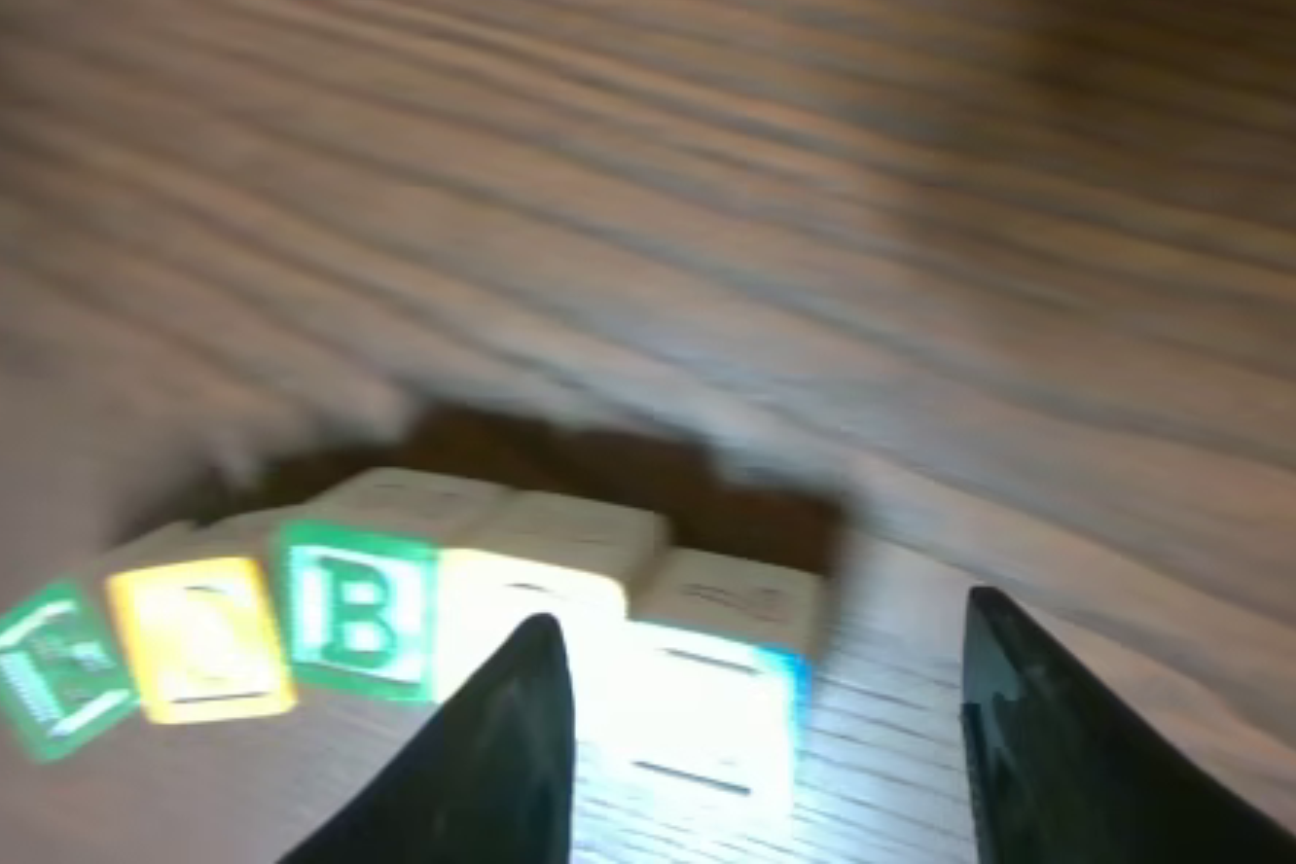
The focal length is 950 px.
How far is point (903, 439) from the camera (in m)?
0.167
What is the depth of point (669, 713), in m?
0.151
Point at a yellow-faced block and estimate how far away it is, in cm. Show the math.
Position in the image: (194, 614)
Endpoints: (179, 563), (223, 720)
Size in the image = √((223 − 179)² + (720 − 563)²) = 163 px
True size ≈ 3.0 cm
Distance = focal length × true size / size in the image = 950 × 3.0 / 163 = 17.5 cm
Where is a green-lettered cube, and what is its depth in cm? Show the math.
Position in the image: (42, 655)
Endpoints: (15, 611), (98, 735)
Size in the image = √((98 − 15)² + (735 − 611)²) = 149 px
True size ≈ 2.8 cm
Distance = focal length × true size / size in the image = 950 × 2.8 / 149 = 17.9 cm
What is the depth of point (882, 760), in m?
0.177
